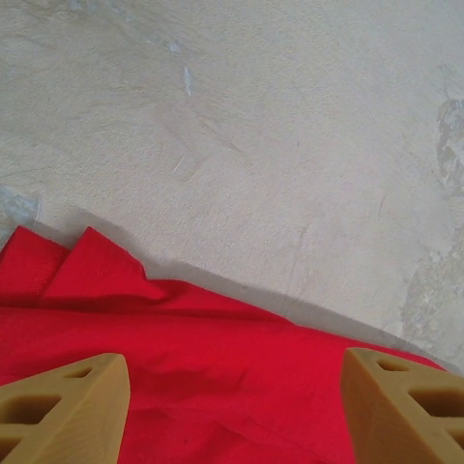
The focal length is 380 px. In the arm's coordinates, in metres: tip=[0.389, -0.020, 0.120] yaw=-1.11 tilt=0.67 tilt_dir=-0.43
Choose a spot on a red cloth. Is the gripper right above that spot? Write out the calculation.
Red cloth: pixel (235, 384)
Going straight down, the gripper lands at: (128, 298)
Gap right in the picture ≈ 0.059 m
Gap up in the picture ≈ -0.055 m
Picture right, in the arm's axes = (cos(yaw), sin(yaw)) = (cos(-1.11), sin(-1.11)) = (0.445, -0.896)
Picture up, in the arm's axes = (-sin(yaw), cos(yaw)) = (0.896, 0.445)
Move = gap right × picture right + gap up × picture up = 0.059 × (0.445, -0.896) + (-0.055) × (0.896, 0.445) = (-0.023, -0.077) m
New position = tip + move = (0.389, -0.020) + (-0.023, -0.077) = (0.366, -0.097) m
Length of the move = √((-0.023)² + (-0.077)²) = 0.080 m
Lined up (within 0.02 m)? 0.080 ≥ 0.02, so no
